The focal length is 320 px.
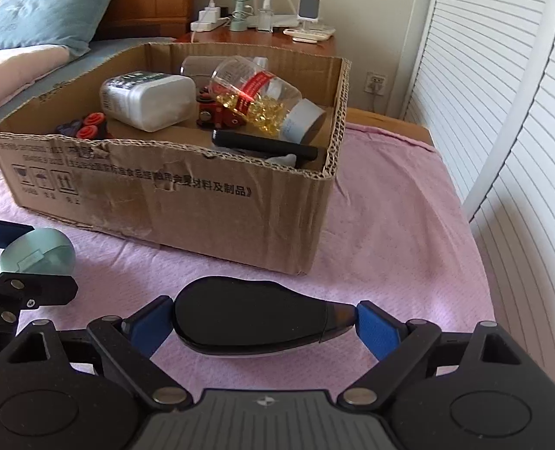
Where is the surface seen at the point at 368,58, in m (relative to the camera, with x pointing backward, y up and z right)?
(-1.107, 0.648, 0.361)

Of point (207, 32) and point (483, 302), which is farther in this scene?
point (207, 32)

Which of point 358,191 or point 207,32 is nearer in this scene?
point 358,191

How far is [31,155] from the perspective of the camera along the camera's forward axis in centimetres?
16.3

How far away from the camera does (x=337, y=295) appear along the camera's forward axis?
189mm

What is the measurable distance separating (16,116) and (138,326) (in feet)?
0.726

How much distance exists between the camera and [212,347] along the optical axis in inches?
4.56

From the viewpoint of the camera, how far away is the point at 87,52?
2.531 ft

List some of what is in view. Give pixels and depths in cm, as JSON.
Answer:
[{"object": "flat black oval case", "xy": [255, 316], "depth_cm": 12.7}, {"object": "small fan", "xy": [239, 1], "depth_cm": 86.7}, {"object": "box", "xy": [233, 208], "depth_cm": 16.1}, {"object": "teal pillow", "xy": [38, 18], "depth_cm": 66.9}, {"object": "blue case", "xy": [38, 253], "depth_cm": 15.0}, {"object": "pink cloth", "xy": [384, 234], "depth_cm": 23.2}]

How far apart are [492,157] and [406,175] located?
0.328 meters

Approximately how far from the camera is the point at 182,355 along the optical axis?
153mm

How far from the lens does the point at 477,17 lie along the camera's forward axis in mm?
560

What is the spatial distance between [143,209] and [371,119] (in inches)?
11.97

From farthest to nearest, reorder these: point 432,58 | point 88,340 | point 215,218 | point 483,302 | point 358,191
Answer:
point 432,58 → point 358,191 → point 483,302 → point 215,218 → point 88,340

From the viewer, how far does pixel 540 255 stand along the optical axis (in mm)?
325

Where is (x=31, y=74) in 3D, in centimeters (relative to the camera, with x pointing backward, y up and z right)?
(-61.5, 41.5, -66.4)

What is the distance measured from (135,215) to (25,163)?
9.7cm

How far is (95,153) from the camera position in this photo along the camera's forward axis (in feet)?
0.502
